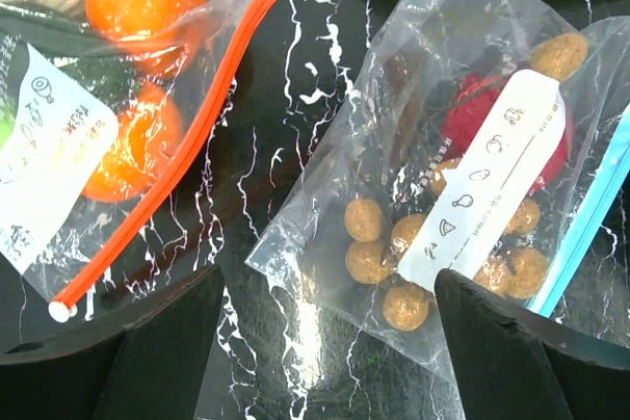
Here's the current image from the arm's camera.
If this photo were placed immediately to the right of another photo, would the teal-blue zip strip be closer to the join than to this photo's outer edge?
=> no
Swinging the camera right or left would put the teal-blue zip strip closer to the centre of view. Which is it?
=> right
